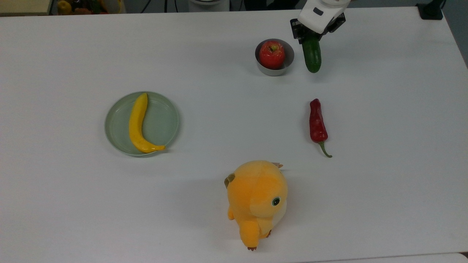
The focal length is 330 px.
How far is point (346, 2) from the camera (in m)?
0.681
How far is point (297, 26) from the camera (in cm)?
81.8
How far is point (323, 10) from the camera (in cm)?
69.1
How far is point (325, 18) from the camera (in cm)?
69.1
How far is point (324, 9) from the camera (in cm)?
69.0
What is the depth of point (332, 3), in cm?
67.8
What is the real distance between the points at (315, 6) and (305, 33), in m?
0.148
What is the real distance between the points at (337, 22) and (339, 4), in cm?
14.8
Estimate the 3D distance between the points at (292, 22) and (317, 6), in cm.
12.4
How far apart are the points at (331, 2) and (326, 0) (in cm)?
1.1
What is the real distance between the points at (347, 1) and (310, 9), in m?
0.076
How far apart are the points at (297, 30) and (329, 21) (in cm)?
13.9
